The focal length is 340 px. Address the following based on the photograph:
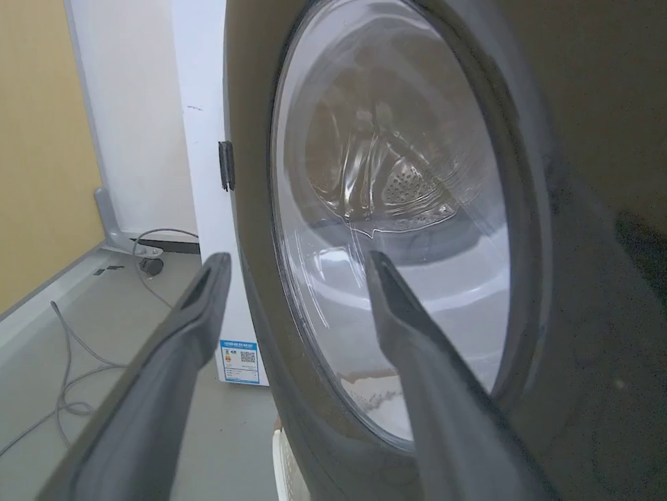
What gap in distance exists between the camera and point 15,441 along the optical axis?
55.0 centimetres

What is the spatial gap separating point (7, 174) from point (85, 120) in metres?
0.286

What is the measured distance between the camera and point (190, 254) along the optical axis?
3.697 feet

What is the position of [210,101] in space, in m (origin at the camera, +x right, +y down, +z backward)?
(-0.153, -0.184, -0.402)

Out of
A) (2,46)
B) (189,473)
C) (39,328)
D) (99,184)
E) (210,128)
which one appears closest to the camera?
(210,128)

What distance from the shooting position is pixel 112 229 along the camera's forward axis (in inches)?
40.96

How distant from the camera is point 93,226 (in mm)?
977

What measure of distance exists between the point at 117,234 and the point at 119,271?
12.3 centimetres

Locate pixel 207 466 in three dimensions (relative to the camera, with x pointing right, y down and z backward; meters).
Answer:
(-0.211, 0.362, -0.552)

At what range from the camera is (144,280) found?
98.9 centimetres

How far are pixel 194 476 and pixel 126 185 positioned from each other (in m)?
0.869

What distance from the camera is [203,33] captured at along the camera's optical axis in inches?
14.53

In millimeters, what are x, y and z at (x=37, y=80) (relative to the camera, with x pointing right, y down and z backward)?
(-717, -413, -727)

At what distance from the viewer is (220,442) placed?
588mm

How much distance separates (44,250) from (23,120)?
329 millimetres

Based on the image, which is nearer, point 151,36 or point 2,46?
point 2,46

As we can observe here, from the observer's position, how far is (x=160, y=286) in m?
0.974

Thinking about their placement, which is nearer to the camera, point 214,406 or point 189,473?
point 189,473

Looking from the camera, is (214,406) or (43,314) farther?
(43,314)

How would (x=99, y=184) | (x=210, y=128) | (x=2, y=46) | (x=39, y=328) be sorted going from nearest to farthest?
(x=210, y=128), (x=2, y=46), (x=39, y=328), (x=99, y=184)

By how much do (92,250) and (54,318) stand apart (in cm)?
23.5

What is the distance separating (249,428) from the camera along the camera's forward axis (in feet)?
2.022

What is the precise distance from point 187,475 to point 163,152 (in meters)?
0.840
